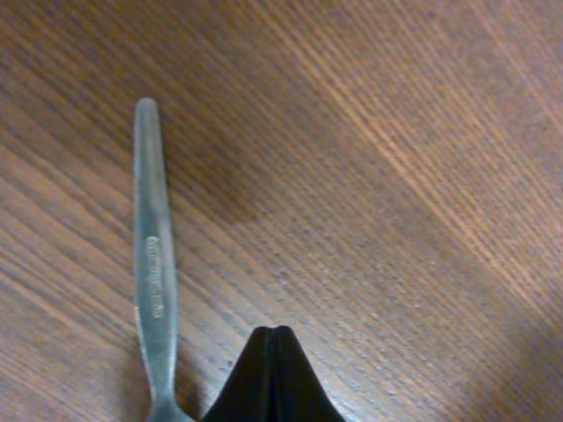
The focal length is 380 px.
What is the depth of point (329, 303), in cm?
13.0
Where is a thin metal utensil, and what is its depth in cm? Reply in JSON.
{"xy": [154, 271], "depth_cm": 11.7}
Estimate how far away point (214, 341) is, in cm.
12.4
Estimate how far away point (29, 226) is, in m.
0.109
